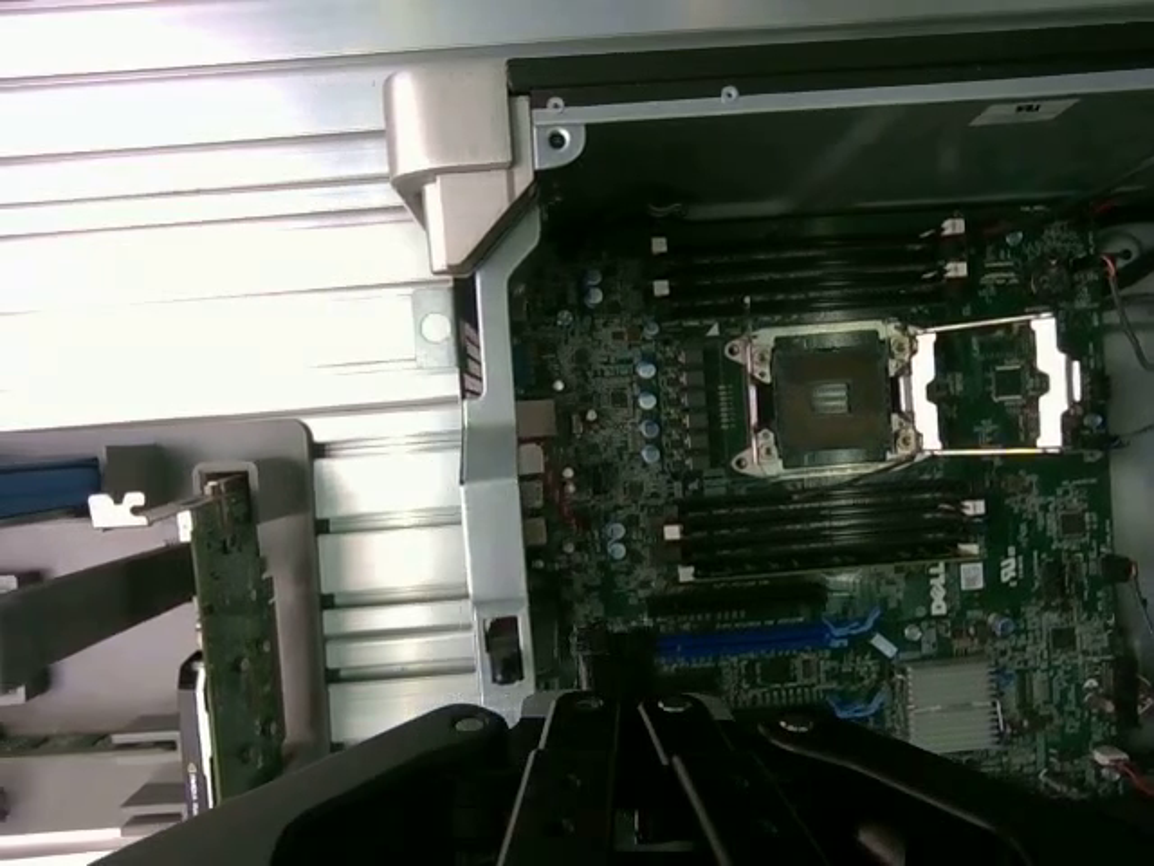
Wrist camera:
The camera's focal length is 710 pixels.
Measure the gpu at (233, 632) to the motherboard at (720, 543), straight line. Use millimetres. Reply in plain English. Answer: The distance is about 225 millimetres.
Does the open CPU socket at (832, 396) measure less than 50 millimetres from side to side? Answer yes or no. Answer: No
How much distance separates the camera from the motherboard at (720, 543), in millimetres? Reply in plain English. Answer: Estimated at 348 millimetres.
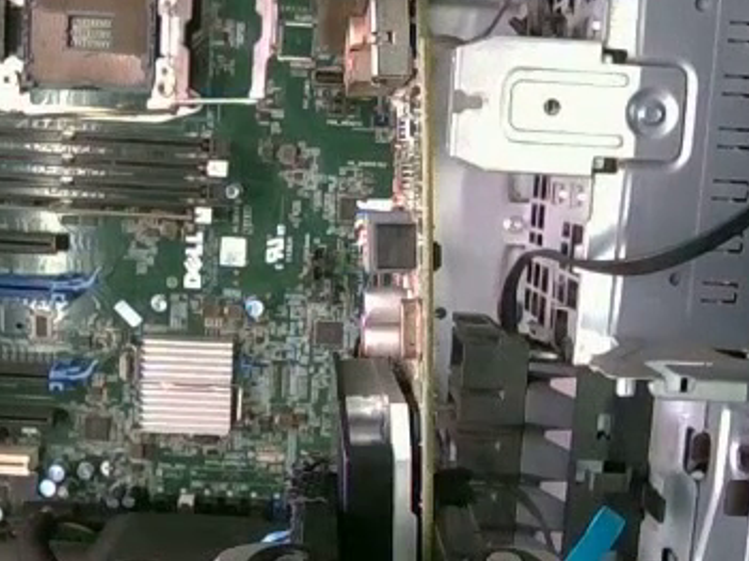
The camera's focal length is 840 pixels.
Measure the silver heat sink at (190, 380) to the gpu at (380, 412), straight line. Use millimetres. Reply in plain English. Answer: The distance is about 257 millimetres.
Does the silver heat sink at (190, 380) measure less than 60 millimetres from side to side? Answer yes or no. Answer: Yes
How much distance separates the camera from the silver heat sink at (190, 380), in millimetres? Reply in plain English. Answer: Estimated at 384 millimetres.
